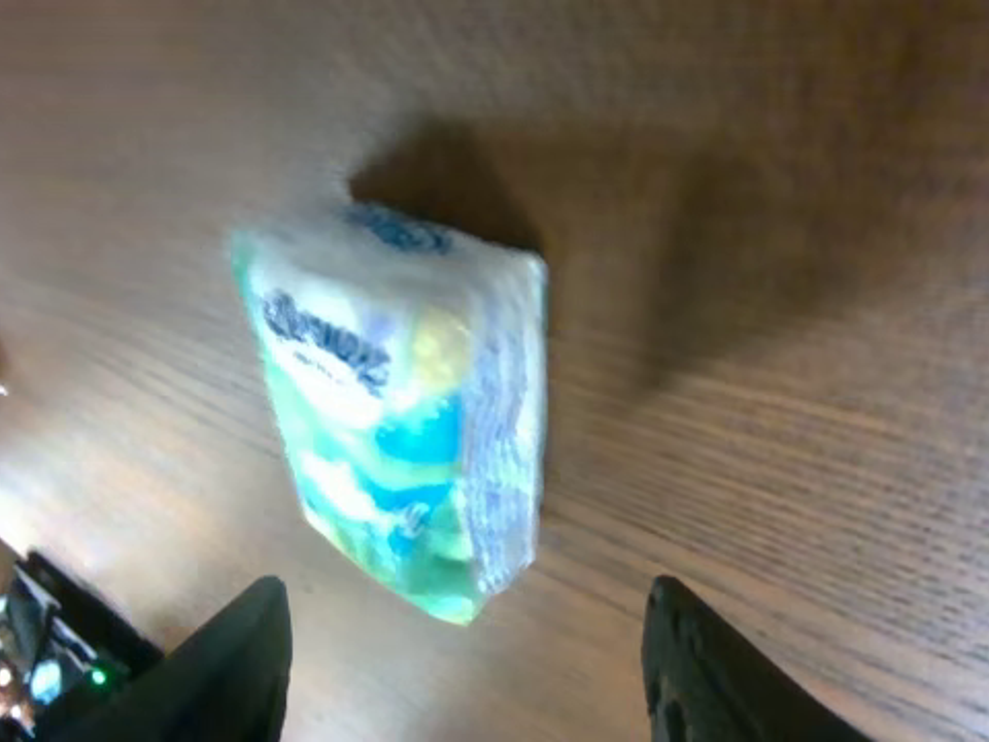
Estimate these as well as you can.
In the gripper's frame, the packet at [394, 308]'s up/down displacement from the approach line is 0.042 m up.
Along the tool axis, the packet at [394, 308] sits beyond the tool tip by 0.011 m.
